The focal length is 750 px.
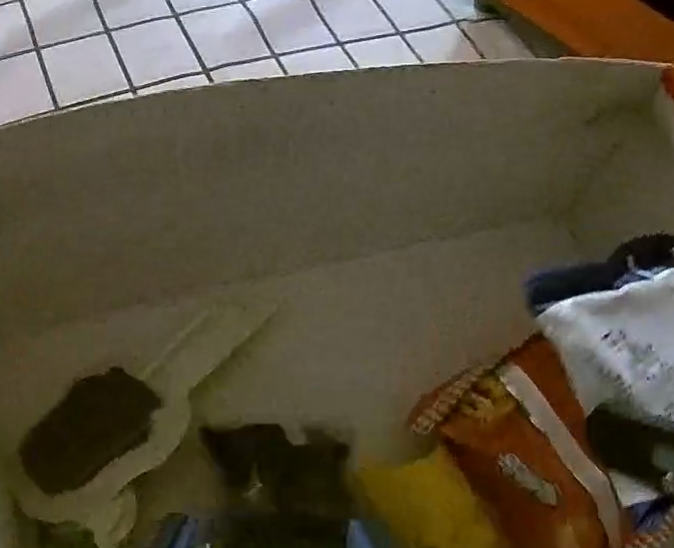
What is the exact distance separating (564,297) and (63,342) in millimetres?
183

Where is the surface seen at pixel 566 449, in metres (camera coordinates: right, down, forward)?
(0.083, 0.061, 0.255)

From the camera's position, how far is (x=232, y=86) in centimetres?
21.8

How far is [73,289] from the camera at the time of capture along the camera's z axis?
0.855 ft

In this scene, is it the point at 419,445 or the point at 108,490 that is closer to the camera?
the point at 108,490

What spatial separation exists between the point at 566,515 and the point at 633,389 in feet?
0.254

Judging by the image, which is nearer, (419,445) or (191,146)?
(191,146)

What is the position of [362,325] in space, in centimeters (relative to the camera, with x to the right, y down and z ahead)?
(1.0, 2.1, 30.4)

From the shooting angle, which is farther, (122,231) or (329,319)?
(329,319)

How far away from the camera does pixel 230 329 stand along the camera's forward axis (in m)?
0.288

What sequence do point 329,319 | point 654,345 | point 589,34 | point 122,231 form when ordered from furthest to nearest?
point 589,34 → point 329,319 → point 122,231 → point 654,345

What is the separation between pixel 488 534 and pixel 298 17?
0.287 meters

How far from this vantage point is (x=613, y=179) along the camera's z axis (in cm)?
31.4

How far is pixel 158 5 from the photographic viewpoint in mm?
387

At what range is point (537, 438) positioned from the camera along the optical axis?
256 millimetres

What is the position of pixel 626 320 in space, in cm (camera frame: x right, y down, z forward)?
(8.0, 1.1, 19.6)

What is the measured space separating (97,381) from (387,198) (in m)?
0.129

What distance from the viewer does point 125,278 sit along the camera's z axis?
26.8cm

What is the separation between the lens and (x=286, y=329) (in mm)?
296

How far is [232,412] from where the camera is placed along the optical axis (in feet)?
0.900

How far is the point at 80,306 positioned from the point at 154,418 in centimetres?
5.3

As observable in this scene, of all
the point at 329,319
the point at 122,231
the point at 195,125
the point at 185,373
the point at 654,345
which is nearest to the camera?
the point at 654,345

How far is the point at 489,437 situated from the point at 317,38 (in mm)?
238
